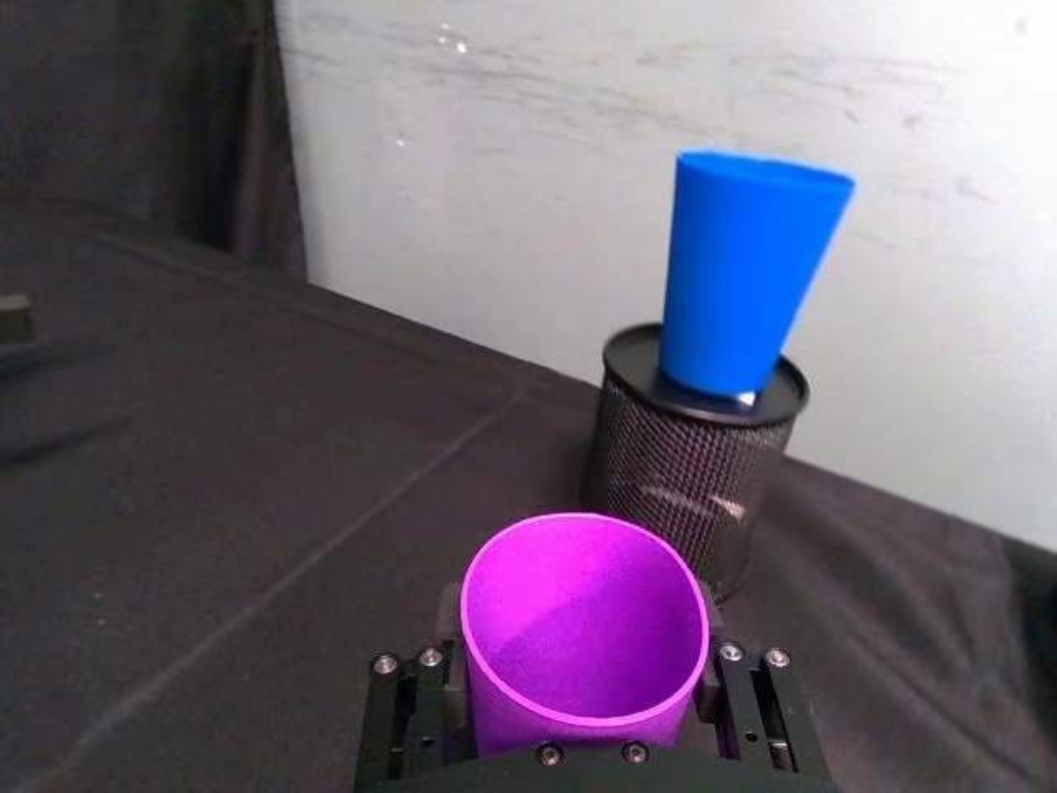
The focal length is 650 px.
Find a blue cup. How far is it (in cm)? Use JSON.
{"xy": [753, 222], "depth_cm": 21.3}
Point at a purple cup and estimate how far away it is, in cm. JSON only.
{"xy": [585, 620], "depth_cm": 16.6}
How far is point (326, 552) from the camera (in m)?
0.28
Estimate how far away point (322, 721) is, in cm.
21.8
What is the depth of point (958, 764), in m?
0.23
